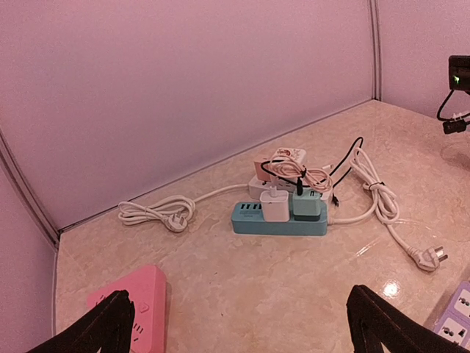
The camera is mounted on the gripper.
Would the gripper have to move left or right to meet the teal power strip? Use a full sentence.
To reach the teal power strip, the hand has to go right.

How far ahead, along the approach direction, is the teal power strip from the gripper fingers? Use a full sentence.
To be level with the teal power strip, the gripper must still advance 29.3 centimeters.

